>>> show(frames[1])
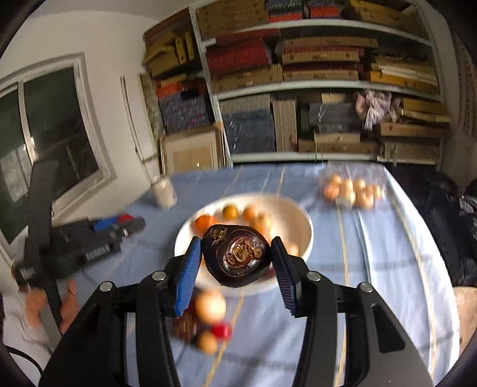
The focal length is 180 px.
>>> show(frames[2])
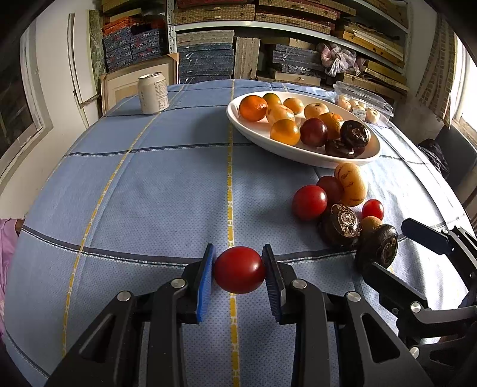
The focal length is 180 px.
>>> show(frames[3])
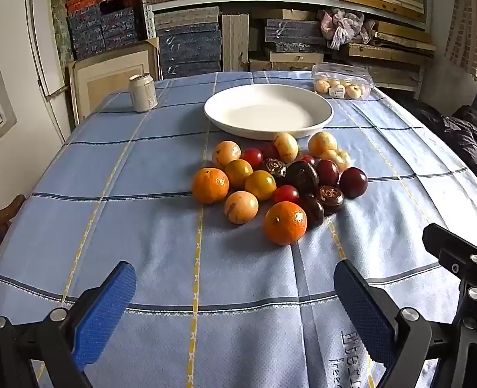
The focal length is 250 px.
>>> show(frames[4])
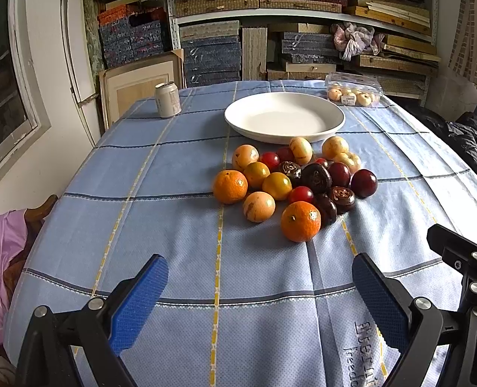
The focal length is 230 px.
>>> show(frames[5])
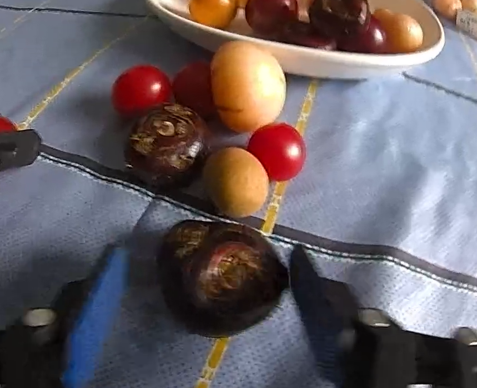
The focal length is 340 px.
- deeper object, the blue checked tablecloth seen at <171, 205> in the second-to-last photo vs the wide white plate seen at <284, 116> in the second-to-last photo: the wide white plate
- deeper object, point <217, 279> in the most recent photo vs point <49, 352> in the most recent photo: point <217, 279> in the most recent photo
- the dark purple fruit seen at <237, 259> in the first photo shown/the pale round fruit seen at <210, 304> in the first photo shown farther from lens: the pale round fruit
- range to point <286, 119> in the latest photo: 192mm
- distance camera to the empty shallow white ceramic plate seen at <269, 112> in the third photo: 507mm
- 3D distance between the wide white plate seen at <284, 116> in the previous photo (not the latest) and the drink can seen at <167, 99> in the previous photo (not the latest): 302mm
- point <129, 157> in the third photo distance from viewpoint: 412mm
